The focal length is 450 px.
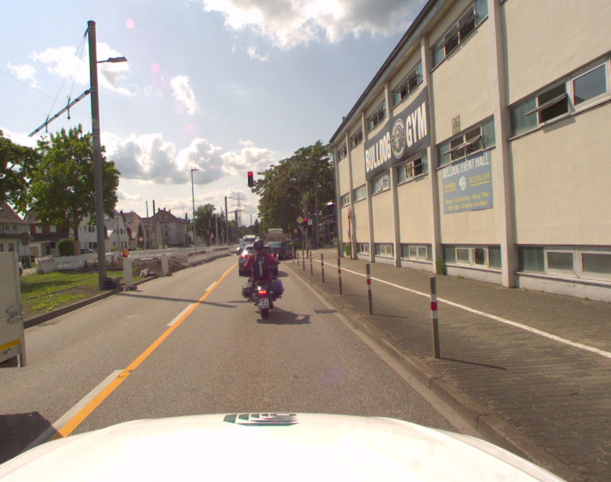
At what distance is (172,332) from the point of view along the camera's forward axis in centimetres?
775

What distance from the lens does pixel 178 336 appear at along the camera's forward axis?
7286mm

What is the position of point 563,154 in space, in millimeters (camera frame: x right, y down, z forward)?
(4898, -1645, 9349)

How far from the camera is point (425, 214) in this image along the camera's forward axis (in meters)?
16.6

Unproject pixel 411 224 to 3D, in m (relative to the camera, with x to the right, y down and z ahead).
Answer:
(3.98, -0.62, 18.17)

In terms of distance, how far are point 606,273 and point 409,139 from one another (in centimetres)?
1015

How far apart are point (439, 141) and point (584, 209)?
6692mm

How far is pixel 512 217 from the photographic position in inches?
439

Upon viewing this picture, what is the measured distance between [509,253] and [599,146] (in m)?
3.37

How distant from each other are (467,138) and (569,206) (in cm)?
593

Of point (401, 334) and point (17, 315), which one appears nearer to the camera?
point (17, 315)

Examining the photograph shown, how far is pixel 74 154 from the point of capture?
34496 millimetres

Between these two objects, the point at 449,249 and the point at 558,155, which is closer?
the point at 558,155

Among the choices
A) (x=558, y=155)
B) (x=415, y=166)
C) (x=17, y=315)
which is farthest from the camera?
(x=415, y=166)

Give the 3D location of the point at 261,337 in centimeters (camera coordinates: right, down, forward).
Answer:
(-78, 156, 727)

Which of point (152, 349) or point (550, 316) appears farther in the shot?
point (550, 316)

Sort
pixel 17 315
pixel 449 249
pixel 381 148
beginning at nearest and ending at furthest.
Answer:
pixel 17 315 < pixel 449 249 < pixel 381 148

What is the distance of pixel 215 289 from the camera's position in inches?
573

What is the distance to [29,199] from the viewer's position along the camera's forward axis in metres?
33.6

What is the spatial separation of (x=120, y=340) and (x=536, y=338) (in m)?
6.17

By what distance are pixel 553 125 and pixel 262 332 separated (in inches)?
278

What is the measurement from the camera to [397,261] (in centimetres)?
1969

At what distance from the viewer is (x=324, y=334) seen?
295 inches
